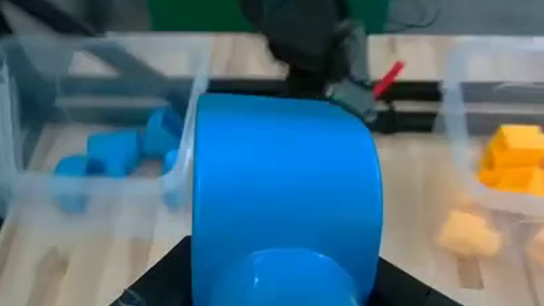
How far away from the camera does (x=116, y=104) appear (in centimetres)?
55.0

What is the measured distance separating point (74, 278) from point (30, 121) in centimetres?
22.5

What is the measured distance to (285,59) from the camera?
488mm

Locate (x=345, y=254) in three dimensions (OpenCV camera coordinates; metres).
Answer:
(0.013, 0.018, 0.076)

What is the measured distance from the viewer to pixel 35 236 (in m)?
0.482

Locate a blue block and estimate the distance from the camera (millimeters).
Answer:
(288,214), 75 millimeters

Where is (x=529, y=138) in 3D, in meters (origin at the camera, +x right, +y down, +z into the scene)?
(0.273, -0.014, 0.494)

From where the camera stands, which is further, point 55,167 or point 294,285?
point 55,167

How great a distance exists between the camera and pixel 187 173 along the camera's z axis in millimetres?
366

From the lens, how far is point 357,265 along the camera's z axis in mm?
76

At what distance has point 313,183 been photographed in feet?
0.253

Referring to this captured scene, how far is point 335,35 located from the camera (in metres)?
0.456

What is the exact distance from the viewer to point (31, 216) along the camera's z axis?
1.585 feet

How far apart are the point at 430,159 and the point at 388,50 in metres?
0.200

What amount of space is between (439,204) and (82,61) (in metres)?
0.440

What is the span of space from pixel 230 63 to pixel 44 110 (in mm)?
270

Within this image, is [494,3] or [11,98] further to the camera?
[494,3]

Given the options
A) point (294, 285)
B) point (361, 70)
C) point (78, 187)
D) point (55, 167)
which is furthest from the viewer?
point (361, 70)
